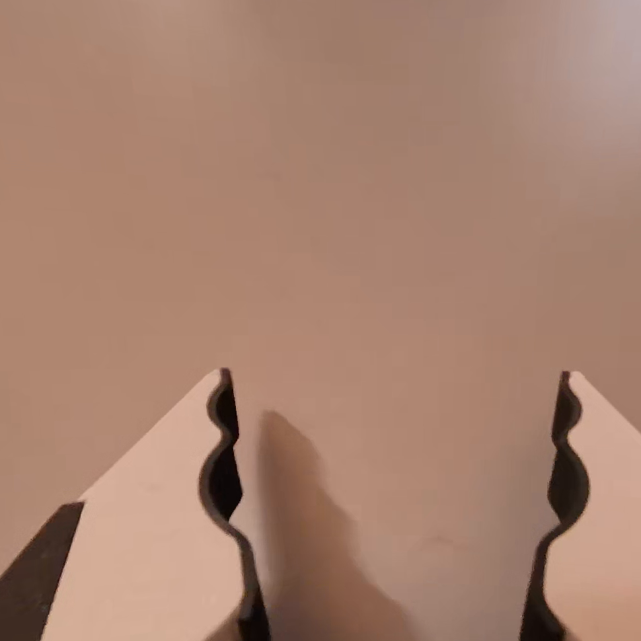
Question: How far is point (501, 169) from point (350, 148), in centimetres? Answer in JSON.
Answer: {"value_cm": 6.1}

Question: Looking at this photo, what's the depth of point (350, 148), in centimetres? Answer in JSON.
Answer: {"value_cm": 23.3}

Question: i need the depth for point (501, 169)
Measure in centimetres. Answer in JSON.
Answer: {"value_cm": 21.7}

Question: How much farther into the scene does point (281, 68) lie than point (259, 255), in centimetres? Answer in JSON.
Answer: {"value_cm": 5.4}

Question: What depth would a depth sensor at the camera report for point (397, 338), in centimetres? Answer in JSON.
Answer: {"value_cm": 18.2}

Question: i need the depth for point (416, 569)
Measure in centimetres. Answer in JSON.
Answer: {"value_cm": 13.9}

